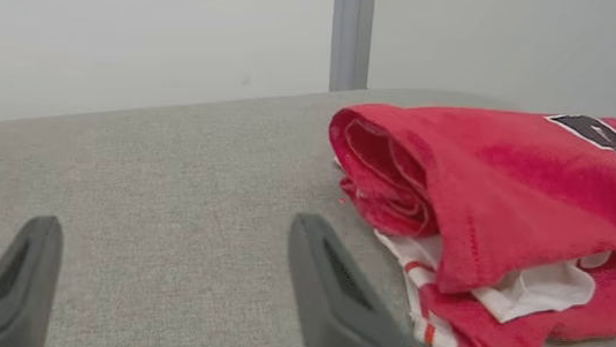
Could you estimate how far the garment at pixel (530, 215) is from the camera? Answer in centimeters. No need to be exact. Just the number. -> 28
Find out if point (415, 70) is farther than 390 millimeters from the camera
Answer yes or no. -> yes
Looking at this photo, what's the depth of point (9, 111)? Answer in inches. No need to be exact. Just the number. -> 24
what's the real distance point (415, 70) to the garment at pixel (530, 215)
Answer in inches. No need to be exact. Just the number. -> 22
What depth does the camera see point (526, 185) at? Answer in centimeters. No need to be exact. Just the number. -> 31
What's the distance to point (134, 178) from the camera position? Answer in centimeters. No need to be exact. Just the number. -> 36
